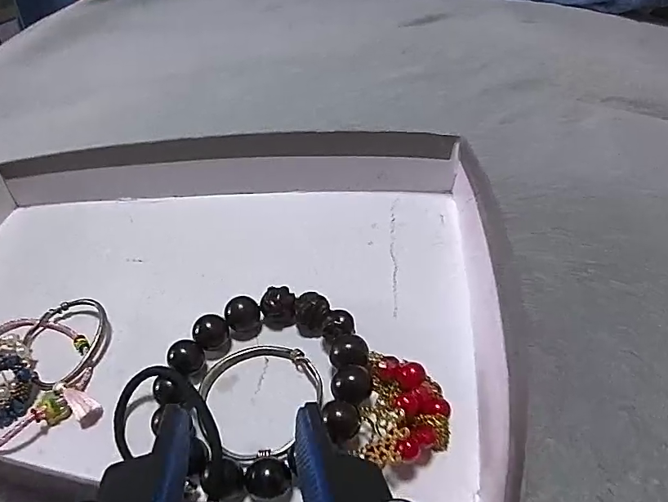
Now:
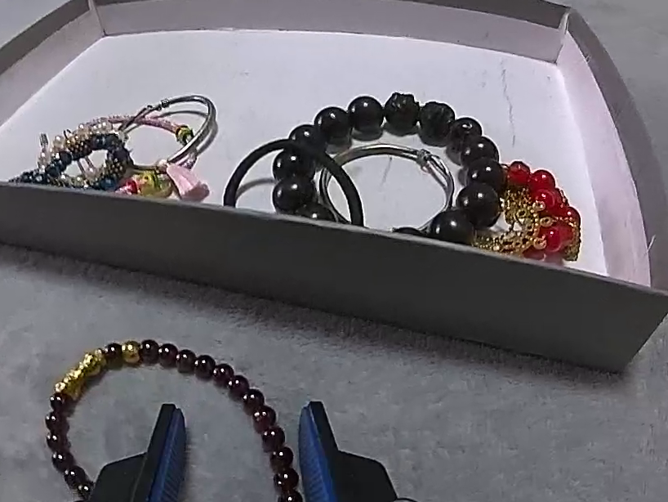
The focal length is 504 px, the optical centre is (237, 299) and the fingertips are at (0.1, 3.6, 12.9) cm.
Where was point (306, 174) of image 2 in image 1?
[179, 403]
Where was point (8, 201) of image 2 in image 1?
out of view
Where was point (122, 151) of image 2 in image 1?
[25, 372]
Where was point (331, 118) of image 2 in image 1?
[207, 328]
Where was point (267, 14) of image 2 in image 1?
[160, 184]
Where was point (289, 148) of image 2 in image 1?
[164, 374]
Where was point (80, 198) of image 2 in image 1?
out of view
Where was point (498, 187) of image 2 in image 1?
[360, 397]
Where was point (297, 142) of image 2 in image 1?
[172, 366]
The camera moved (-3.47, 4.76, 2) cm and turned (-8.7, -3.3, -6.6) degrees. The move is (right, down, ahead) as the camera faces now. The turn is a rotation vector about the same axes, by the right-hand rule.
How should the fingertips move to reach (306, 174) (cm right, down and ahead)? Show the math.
Same point in image 1: (179, 403)
Lens distortion: small
Without the rotation = (179, 403) rotated by (8.7, 3.3, 6.6) degrees = (202, 319)
Shift in y = 319 - 174 = 145 px
Pixels from centre = 319 - 299 = 20 px
Depth = (focal length * move down - pixels from centre * move ahead) / shift = (504 * 4.76 - 20 * 2) / 145 = (2399.04 - 40) / 145 = 2359.04 / 145 = 16.3 cm
Right of the camera ~ 2.3 cm
Down from the camera ~ -4.2 cm
Offset = (right, down, depth) - fingertips = (2.3, -4.2, 16.3) - (0.1, 3.6, 12.9) = (2.2, -7.8, 3.4) cm
Between the fingers? no
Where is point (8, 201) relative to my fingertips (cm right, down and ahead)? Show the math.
Same point in image 1: out of view, so can't triangulate
Estimated depth ~ 15.0 cm
Right of the camera ~ -7.4 cm
Down from the camera ~ -3.2 cm
Offset = (right, down, depth) - fingertips = (-7.4, -3.2, 15.0) - (0.1, 3.6, 12.9) = (-7.5, -6.8, 2.1) cm
Between the fingers? no
